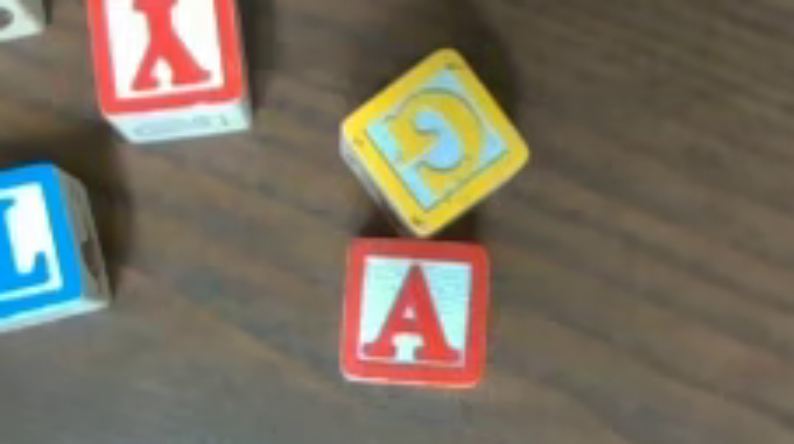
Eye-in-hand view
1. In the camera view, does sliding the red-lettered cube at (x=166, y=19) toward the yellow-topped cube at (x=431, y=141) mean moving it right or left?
right
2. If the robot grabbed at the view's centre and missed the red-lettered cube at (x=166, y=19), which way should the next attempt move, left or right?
left
